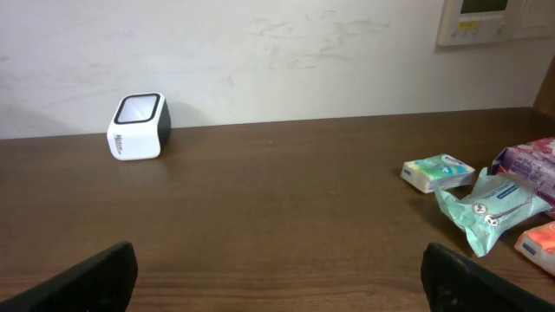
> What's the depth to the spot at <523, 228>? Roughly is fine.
0.32 metres
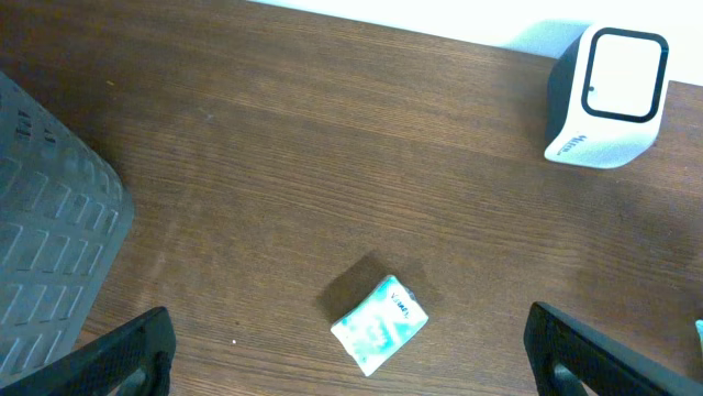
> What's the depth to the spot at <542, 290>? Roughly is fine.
0.36 metres
